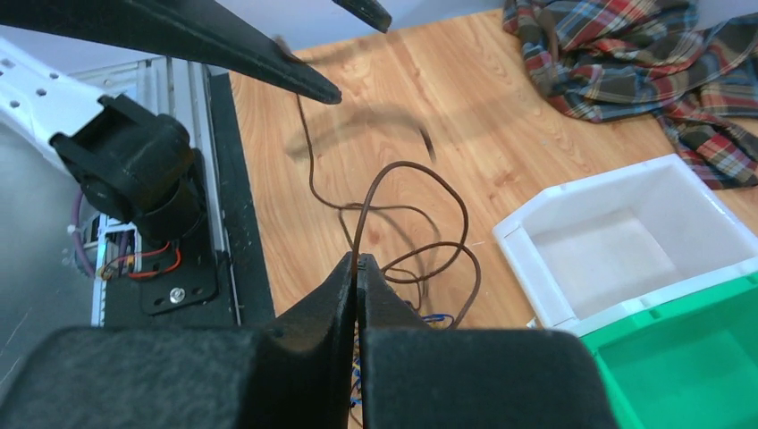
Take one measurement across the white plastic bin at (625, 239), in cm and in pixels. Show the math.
Real size ≈ 18.5 cm
Edge pixels: (519, 278), (722, 203)
Apparent size = √((722 - 519)² + (278 - 203)²) = 216 px
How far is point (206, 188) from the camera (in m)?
0.446
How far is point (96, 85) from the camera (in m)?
0.540
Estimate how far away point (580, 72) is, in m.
0.494
